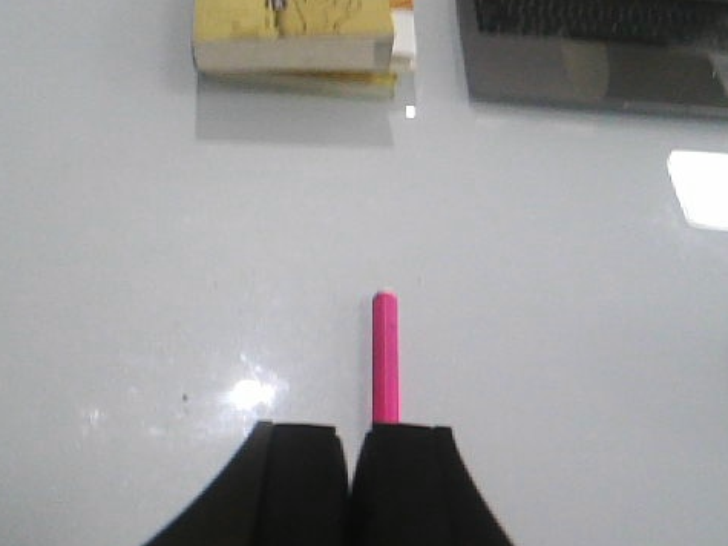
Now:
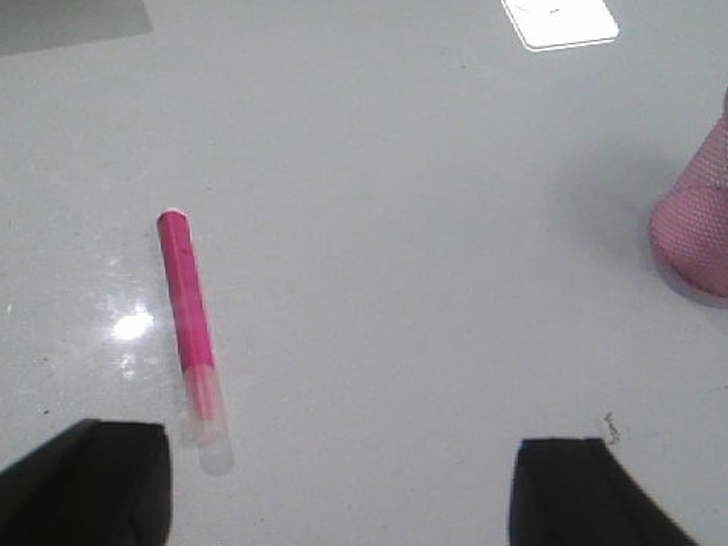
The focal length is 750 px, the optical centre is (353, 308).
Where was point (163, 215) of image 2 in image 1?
[379, 293]
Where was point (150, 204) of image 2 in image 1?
[370, 283]
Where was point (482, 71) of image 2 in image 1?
[678, 232]
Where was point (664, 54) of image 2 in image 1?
out of view
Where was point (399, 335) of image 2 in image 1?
[568, 443]
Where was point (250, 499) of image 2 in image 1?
out of view
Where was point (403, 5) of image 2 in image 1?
[613, 163]
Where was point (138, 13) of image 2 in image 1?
[385, 131]
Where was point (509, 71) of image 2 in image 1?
[704, 237]
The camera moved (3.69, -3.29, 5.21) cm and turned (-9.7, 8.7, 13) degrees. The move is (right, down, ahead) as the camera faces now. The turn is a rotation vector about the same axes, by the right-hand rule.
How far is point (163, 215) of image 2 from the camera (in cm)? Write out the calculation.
Same point in image 1: (379, 293)
Lens distortion: small
Without the rotation = (379, 293) rotated by (9.7, -8.7, -13) degrees = (246, 172)
Shift in x = 246 - 163 = 83 px
Pixels from centre = 246 - 353 = -107 px
Depth = (focal length * move right - pixels from centre * move ahead) / shift = (750 * 3.69 - (-107) * 5.21) / 83 = (2767.5 - (-557.47)) / 83 = 3324.97 / 83 = 40.1 cm
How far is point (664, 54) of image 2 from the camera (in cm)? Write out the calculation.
Same point in image 1: out of view, so can't triangulate
Depth ≈ 51.7 cm
